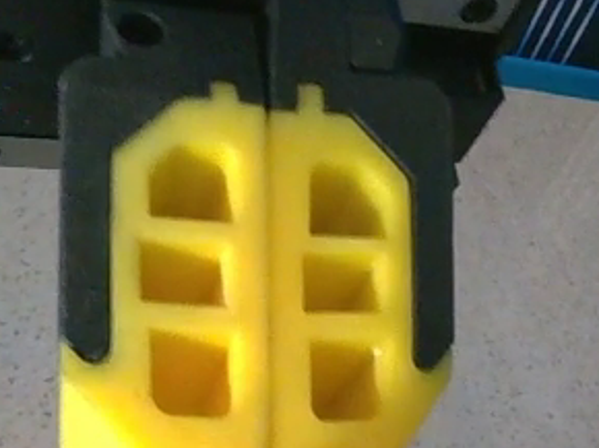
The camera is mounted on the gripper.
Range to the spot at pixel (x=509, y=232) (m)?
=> roughly 0.601 metres
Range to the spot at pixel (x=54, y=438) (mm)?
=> roughly 365 millimetres
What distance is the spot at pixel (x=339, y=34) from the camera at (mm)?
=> roughly 114 millimetres
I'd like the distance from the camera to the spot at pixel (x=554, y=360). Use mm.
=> roughly 507 millimetres
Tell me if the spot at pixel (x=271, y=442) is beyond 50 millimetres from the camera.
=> yes
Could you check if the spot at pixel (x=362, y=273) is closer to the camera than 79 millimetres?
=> no
